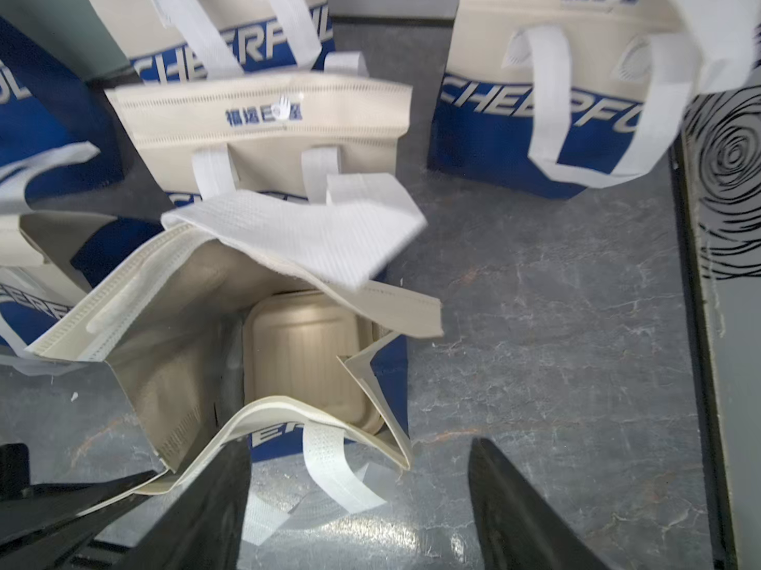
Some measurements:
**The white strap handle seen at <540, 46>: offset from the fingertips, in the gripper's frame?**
12.5 centimeters to the right, 10.3 centimeters up, 21.8 centimeters forward

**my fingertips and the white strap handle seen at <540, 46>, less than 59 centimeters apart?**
yes

